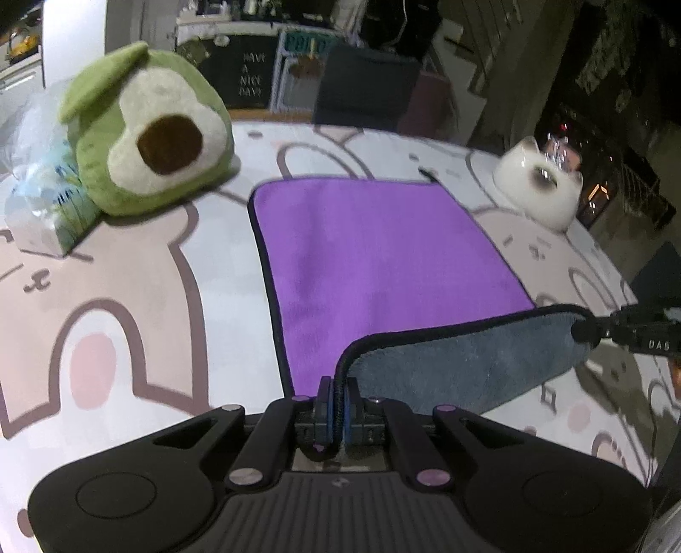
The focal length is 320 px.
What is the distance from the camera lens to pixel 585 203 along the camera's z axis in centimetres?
209.4

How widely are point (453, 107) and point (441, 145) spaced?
6.215ft

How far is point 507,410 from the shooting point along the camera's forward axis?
238mm

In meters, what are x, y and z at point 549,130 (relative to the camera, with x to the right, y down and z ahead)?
(1.980, -1.695, 2.143)

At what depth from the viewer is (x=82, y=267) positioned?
8.75 inches

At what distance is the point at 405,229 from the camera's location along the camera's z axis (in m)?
0.342

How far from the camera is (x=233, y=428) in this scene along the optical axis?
0.276ft

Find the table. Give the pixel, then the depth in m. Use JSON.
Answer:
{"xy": [128, 264], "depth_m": 0.238}

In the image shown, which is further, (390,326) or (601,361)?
(601,361)

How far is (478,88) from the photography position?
179.6cm

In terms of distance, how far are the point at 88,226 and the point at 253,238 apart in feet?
0.601

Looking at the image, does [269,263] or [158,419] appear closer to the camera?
[158,419]

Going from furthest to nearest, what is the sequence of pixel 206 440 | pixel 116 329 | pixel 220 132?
1. pixel 220 132
2. pixel 116 329
3. pixel 206 440

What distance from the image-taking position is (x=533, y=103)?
2.024m

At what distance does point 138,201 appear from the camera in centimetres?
24.7

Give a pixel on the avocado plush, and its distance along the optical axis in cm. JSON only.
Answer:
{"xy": [149, 128], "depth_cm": 22.1}

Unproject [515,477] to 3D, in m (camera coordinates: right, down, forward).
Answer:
(0.038, 0.036, 0.054)

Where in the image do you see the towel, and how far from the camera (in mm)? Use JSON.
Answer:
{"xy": [383, 264], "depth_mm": 297}

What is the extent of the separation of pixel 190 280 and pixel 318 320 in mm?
113

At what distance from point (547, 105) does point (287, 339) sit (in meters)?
3.309
